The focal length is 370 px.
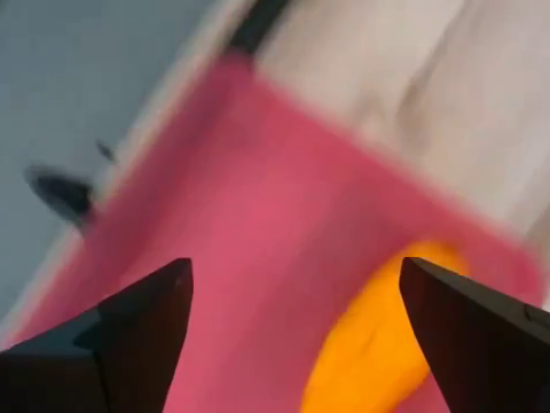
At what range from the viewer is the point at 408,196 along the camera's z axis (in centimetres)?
22.9

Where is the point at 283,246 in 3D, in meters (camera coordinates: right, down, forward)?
(0.005, 0.025, 0.237)

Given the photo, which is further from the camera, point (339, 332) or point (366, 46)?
point (366, 46)

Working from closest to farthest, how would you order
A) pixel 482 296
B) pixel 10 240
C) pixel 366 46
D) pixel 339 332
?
1. pixel 482 296
2. pixel 339 332
3. pixel 366 46
4. pixel 10 240

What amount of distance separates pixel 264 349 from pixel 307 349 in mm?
27

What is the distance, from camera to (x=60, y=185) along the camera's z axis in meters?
0.251

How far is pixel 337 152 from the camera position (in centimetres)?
23.9

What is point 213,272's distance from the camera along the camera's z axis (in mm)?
241

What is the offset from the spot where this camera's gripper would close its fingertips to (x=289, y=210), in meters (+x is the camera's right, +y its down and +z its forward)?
(0.001, -0.017, 0.129)

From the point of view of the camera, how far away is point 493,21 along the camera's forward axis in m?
0.234

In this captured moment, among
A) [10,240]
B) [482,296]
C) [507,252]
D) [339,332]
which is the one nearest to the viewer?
[482,296]

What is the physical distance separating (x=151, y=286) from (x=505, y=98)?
0.237 m

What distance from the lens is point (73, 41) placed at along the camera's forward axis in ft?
3.920

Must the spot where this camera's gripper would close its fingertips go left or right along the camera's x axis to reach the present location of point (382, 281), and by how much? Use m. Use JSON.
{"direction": "right", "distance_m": 0.045}

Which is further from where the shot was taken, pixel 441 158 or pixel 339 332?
pixel 441 158

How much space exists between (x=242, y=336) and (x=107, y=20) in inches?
50.68

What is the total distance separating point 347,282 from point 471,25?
0.591 feet

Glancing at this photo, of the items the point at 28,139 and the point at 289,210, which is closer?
the point at 289,210

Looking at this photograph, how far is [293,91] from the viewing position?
0.248 meters

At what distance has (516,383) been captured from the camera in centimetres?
6.6

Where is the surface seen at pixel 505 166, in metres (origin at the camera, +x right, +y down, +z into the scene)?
(0.138, -0.024, 0.223)

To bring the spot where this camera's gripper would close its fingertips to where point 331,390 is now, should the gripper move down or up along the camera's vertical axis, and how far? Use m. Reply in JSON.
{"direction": "down", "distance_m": 0.069}

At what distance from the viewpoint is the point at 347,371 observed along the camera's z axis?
0.174 metres

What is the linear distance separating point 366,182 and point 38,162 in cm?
123.9

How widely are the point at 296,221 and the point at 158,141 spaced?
10.6 cm

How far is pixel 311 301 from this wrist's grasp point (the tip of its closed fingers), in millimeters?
127

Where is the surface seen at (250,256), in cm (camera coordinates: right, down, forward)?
(-1.6, 3.2, 23.9)
